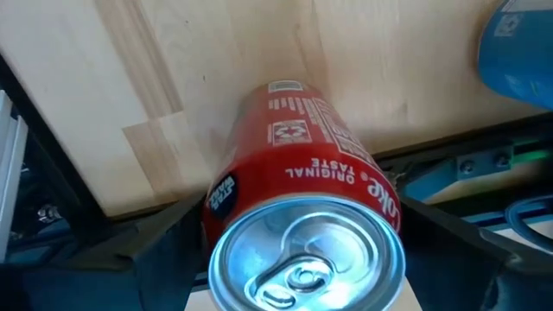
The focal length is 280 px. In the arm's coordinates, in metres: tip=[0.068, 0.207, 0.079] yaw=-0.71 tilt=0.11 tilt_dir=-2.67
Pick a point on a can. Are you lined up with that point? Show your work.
Can: pixel (302, 212)
Spot straight below the gripper: (302, 202)
Gap right in the image ≈ -0.001 m
Gap up in the image ≈ 0.019 m (measured in the arm's xy plane; from this camera angle, the point appears below the landing spot)
Image right, in the arm's axes = (cos(yaw), sin(yaw)) = (cos(-0.71), sin(-0.71)) = (0.758, -0.652)
Image up, in the arm's axes = (-sin(yaw), cos(yaw)) = (0.652, 0.758)
Move = gap right · image right + gap up · image up = -0.001 · (0.758, -0.652) + 0.019 · (0.652, 0.758) = (0.012, 0.015) m
New position = tip + move = (0.068, 0.207) + (0.012, 0.015) = (0.080, 0.222) m
Distance to move = √(0.012² + 0.015²) = 0.019 m
Lined up (within 0.02 m)? 0.019 < 0.02, so yes
